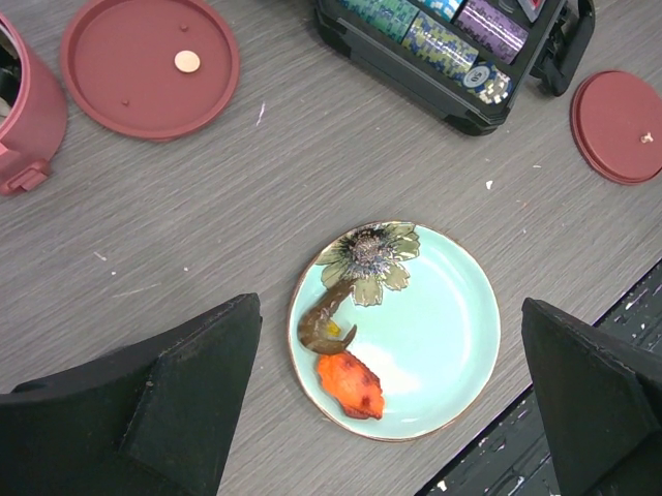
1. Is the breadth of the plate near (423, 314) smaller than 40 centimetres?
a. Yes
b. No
a. Yes
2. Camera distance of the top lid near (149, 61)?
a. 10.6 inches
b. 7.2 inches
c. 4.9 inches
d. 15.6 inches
d. 15.6 inches
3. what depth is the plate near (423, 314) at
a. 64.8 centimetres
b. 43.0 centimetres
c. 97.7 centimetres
b. 43.0 centimetres
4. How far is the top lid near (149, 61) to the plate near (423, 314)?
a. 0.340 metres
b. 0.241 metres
a. 0.340 metres
